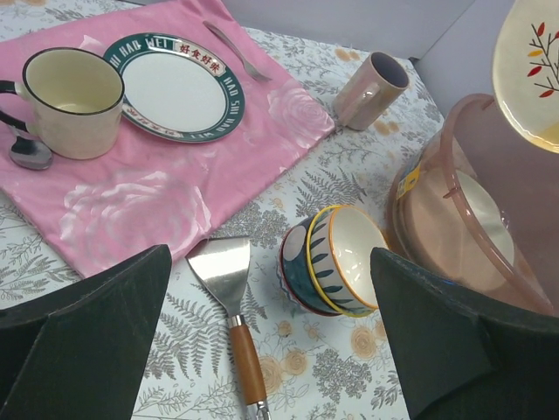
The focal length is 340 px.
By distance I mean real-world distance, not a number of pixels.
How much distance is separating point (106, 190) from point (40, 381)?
0.345m

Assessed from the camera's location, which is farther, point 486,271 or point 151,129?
point 486,271

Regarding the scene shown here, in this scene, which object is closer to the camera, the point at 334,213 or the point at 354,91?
the point at 334,213

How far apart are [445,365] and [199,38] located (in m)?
0.612

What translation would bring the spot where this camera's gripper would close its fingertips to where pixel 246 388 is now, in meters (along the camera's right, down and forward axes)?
(-0.025, 0.159, 0.193)

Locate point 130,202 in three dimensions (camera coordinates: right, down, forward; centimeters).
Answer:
(-16.0, -1.2, 38.6)

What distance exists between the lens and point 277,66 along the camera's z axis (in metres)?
0.614

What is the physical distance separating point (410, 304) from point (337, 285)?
219 mm

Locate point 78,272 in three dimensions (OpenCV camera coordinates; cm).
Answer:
(-19.1, 5.8, 33.3)

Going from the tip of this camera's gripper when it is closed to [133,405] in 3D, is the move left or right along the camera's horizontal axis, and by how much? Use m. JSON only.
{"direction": "left", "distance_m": 0.045}

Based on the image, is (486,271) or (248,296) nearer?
(248,296)

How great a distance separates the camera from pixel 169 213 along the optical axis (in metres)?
0.390

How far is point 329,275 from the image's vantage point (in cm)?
32.3

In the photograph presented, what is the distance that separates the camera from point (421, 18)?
2.629 ft

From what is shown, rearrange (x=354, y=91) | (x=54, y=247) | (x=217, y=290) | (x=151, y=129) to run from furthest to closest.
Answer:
(x=354, y=91)
(x=151, y=129)
(x=217, y=290)
(x=54, y=247)

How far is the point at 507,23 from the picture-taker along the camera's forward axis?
0.342 metres

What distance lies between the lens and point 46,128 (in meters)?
0.348

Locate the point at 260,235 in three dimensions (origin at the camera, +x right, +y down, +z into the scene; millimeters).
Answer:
(-16, 30, 455)

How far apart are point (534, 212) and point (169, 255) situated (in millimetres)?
766

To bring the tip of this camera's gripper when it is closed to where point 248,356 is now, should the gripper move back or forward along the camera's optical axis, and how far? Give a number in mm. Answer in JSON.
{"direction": "forward", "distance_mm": 205}

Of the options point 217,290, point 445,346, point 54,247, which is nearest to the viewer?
point 445,346

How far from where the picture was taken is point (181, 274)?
1.267 ft

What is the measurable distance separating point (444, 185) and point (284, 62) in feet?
1.258

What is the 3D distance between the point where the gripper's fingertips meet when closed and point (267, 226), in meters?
0.317

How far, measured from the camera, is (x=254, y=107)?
544 millimetres

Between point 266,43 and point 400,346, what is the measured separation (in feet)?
2.166

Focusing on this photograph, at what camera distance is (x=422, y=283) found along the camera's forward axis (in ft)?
0.329
